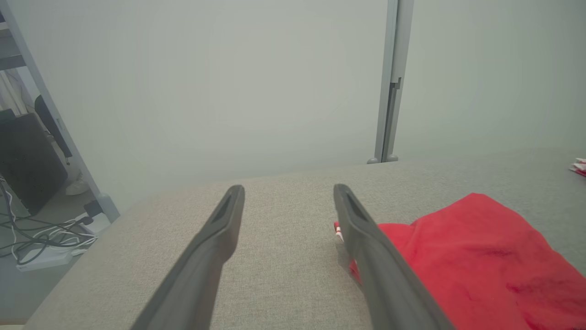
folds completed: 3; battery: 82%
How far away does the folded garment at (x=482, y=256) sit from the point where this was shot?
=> 0.209m
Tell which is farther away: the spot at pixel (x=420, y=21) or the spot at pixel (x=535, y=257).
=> the spot at pixel (x=420, y=21)
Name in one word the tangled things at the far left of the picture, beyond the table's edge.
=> Cables
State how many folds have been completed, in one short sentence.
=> 3 folds have been completed.
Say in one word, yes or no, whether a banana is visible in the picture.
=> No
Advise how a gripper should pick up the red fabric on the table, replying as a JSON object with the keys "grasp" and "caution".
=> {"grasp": "pinch a raised fold of the fabric between the fingers and lift slowly", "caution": "avoid also grabbing the small object beside its left edge"}
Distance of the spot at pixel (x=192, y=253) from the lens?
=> 0.068m
